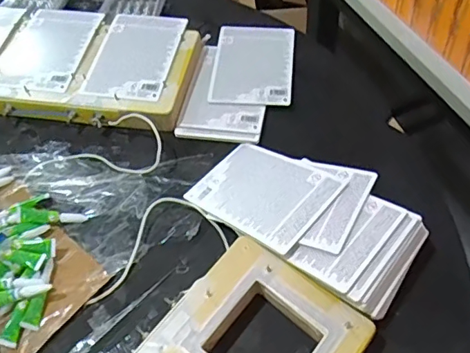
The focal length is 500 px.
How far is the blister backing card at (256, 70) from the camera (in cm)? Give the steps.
Edges: (213, 65), (293, 65)
Physical size ~ 11.8 cm
Size in the image = 293 - 213 = 80 px
Distance = focal length * physical size / size in the image = 500 * 11.8 / 80 = 73.8 cm
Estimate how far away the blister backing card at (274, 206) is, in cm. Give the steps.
Edges: (183, 196), (346, 182)
Physical size ~ 19.1 cm
Size in the image = sqrt((346 - 183)**2 + (196 - 182)**2) = 164 px
Distance = focal length * physical size / size in the image = 500 * 19.1 / 164 = 58.2 cm
